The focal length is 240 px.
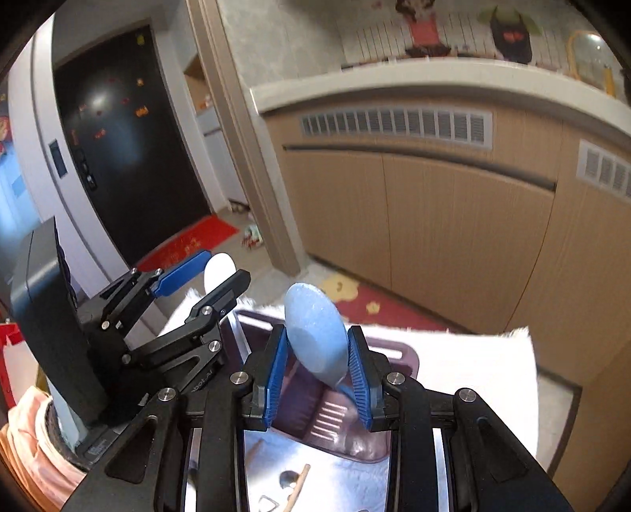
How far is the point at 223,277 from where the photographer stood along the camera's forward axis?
0.597 ft

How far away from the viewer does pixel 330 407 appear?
23.5 cm

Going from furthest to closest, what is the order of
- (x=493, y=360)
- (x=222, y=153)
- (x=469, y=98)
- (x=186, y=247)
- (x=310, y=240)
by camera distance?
1. (x=186, y=247)
2. (x=222, y=153)
3. (x=310, y=240)
4. (x=469, y=98)
5. (x=493, y=360)

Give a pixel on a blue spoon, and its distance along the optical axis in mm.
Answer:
(317, 341), 110 mm

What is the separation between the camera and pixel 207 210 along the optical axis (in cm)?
226.1

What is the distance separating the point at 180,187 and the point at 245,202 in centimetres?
72.1

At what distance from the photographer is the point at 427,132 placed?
46.0 cm

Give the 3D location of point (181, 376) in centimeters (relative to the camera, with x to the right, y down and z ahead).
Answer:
(-7.5, 6.6, 10.9)

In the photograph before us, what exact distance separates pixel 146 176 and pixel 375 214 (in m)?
2.058

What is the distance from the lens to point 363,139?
60.5 cm

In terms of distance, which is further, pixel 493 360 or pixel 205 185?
pixel 205 185

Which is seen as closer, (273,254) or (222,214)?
(273,254)

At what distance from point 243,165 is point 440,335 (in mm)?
921

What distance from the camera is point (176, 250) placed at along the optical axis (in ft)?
6.141

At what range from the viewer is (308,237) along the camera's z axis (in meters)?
1.142

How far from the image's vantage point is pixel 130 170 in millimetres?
1608

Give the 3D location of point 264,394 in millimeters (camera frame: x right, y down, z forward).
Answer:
(-16, 44, 68)

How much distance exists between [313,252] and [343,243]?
25.6 centimetres

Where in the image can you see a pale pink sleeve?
(26, 427)
